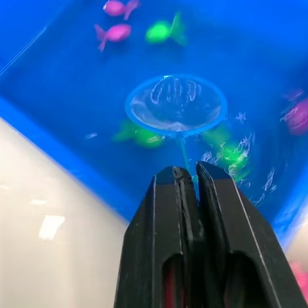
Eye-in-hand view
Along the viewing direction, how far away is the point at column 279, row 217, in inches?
4.5 in
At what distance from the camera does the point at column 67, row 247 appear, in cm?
20.2 cm
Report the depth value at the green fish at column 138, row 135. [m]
0.197 m
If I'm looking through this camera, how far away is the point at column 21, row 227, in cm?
21.6 cm
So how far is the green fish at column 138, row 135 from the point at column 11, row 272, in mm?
149 mm
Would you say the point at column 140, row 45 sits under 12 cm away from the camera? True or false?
false
